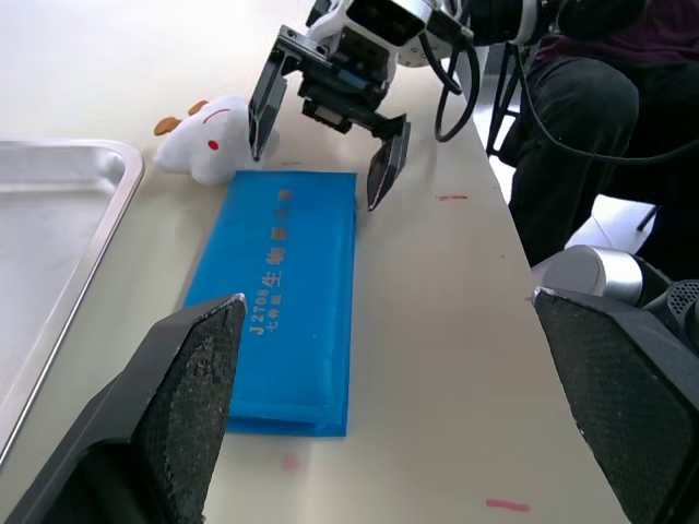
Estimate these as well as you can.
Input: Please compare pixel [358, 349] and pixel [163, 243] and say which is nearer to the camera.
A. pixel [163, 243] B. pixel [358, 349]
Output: B.
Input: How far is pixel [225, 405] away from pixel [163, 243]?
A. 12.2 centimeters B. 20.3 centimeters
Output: B.
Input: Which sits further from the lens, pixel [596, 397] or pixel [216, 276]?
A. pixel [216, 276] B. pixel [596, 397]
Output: A.
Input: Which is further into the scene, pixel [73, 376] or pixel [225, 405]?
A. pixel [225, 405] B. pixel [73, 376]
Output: B.
